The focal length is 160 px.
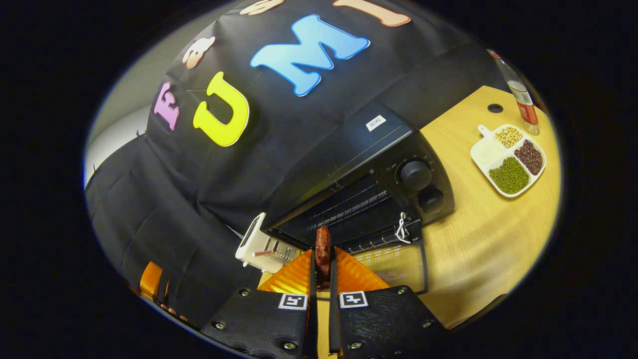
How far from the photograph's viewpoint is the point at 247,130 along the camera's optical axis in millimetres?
521

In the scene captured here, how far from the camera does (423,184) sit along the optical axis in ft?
0.490

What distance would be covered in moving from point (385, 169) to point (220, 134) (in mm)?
638

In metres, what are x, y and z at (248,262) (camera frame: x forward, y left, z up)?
(0.399, 0.220, -0.280)

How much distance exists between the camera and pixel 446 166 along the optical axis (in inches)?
10.00

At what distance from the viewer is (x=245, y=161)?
599mm

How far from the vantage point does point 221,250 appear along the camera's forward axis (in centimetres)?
86.6

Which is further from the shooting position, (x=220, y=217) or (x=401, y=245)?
(x=220, y=217)

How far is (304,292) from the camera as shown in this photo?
0.066 metres

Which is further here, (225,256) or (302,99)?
(225,256)

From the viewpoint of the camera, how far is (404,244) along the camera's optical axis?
0.215 metres

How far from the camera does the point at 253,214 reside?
0.775 meters

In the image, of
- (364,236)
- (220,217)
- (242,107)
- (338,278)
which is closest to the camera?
(338,278)

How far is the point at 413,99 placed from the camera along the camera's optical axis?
34.3 cm

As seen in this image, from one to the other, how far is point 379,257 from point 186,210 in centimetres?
113.5

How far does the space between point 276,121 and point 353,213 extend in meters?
0.402

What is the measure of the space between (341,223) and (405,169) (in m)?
0.237

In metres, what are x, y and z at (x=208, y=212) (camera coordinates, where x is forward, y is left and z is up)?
(0.816, 0.711, -0.221)

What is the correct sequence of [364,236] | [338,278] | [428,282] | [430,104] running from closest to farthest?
[338,278], [428,282], [364,236], [430,104]

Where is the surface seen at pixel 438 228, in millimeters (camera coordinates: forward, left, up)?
(197, -189, -85)

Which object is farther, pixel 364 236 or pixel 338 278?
pixel 364 236

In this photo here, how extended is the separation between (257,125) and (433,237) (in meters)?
0.602

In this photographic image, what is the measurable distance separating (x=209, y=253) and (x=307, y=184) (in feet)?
3.608
